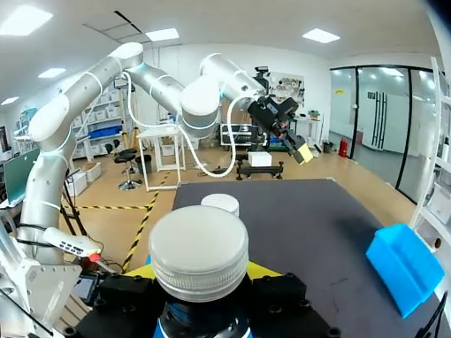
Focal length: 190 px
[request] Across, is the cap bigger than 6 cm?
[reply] Nope
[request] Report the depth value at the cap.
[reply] From the viewpoint of this photo, the cap is 7.3 cm away.
